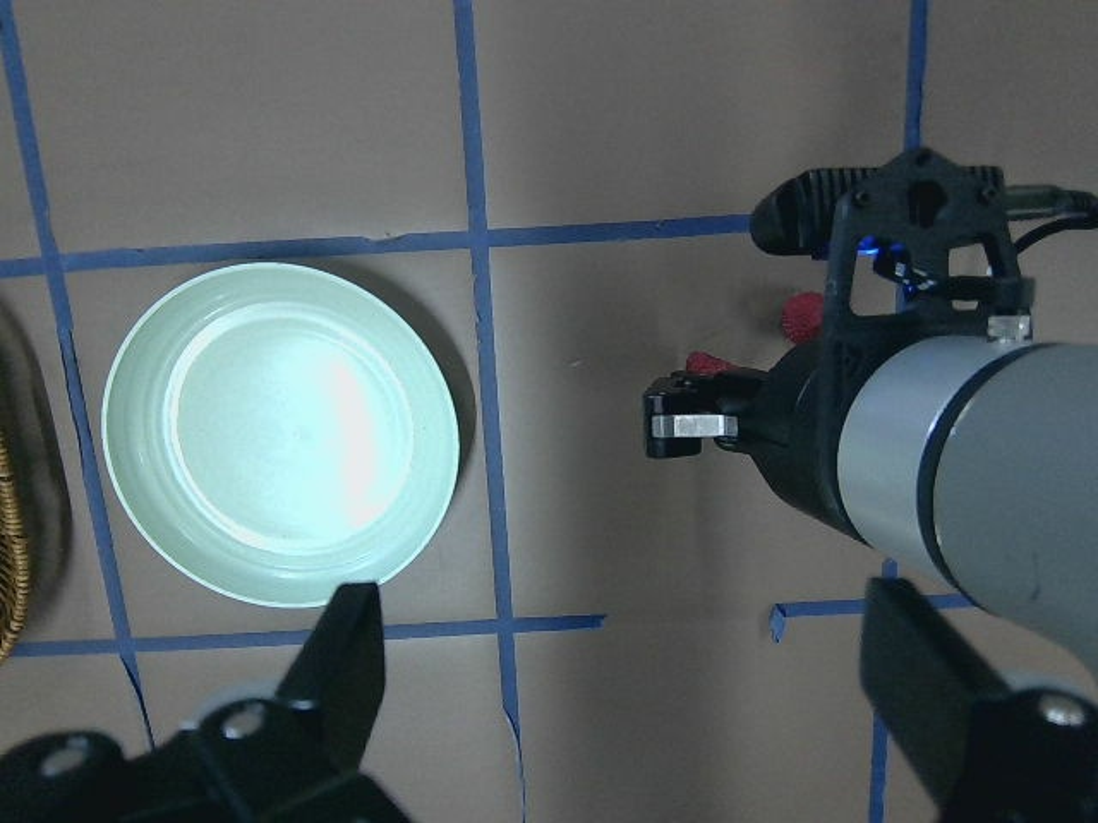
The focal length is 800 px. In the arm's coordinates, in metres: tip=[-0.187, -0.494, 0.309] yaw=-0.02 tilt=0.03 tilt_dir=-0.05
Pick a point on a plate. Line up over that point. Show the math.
Plate: at (280, 424)
Spot straight below the gripper: (578, 364)
Gap right in the image ≈ -0.173 m
Gap up in the image ≈ -0.031 m
Image right, in the arm's axes = (cos(yaw), sin(yaw)) = (cos(-0.02), sin(-0.02)) = (1.000, -0.020)
Image up, in the arm's axes = (-sin(yaw), cos(yaw)) = (0.020, 1.000)
Move = gap right · image right + gap up · image up = -0.173 · (1.000, -0.020) + (-0.031) · (0.020, 1.000) = (-0.174, -0.028) m
Target = tip + move = (-0.187, -0.494) + (-0.174, -0.028) = (-0.361, -0.522) m
Length of the move = √((-0.174)² + (-0.028)²) = 0.176 m
Lined up before moving (within 0.02 m)? 0.176 ≥ 0.02, so no
